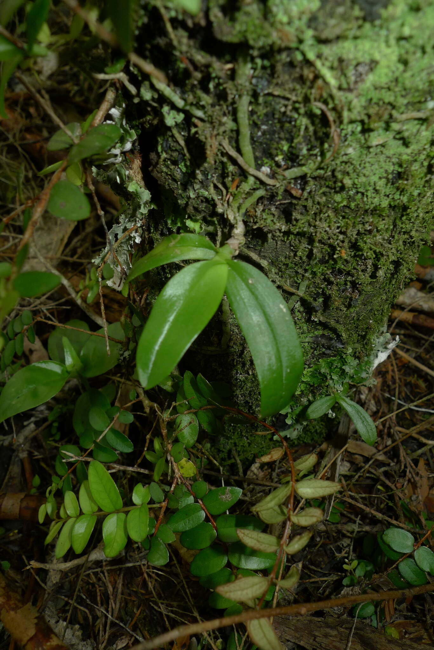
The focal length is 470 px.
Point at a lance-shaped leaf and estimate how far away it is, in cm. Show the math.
Pixel: (266, 334)
Edges: (244, 262), (285, 405)
Apparent size = √((285 - 244)² + (405 - 262)²) = 149 px
Physical size ≈ 5.1 cm
Distance = focal length × physical size / apparent size = 470 × 5.1 / 149 = 16.1 cm
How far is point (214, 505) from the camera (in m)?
0.218
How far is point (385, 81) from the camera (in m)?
0.144
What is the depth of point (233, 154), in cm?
16.6
